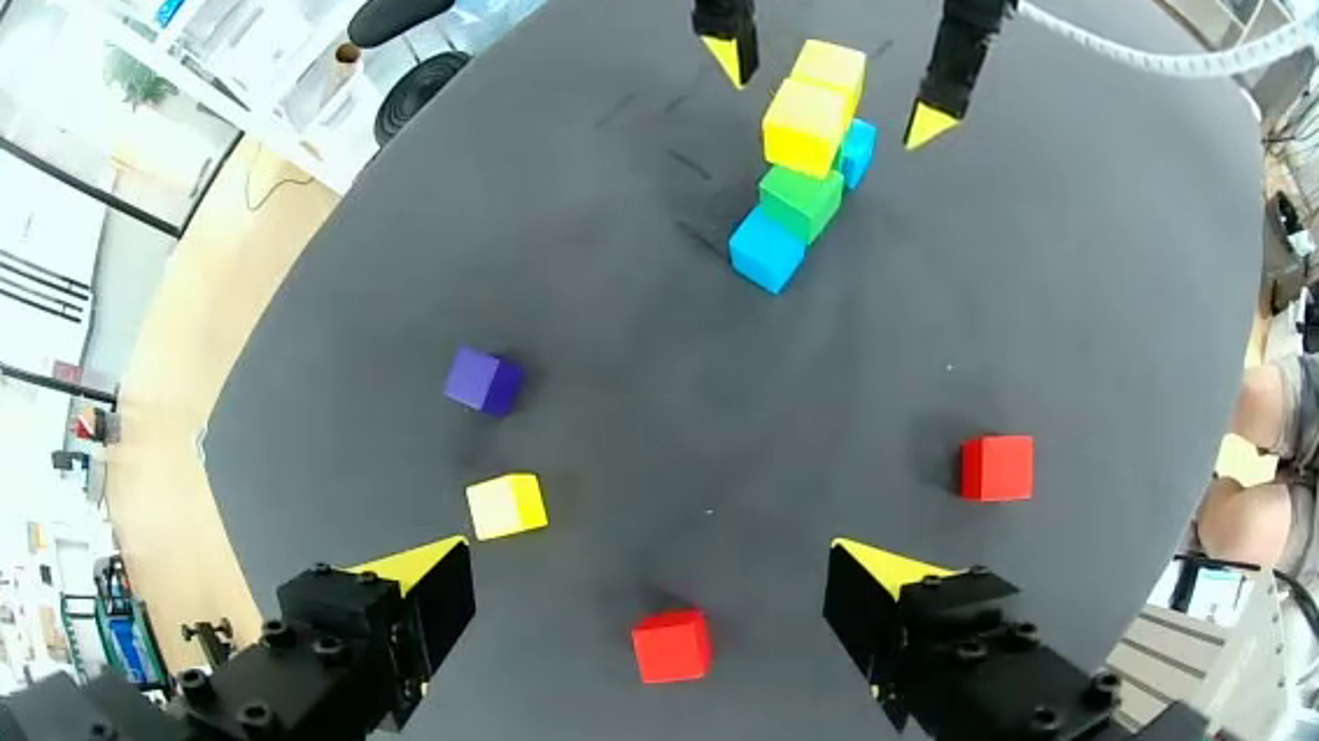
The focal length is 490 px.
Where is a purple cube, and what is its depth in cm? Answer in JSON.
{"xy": [481, 383], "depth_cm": 26.3}
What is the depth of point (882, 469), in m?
0.226
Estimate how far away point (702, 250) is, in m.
0.276
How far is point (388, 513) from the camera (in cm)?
29.7
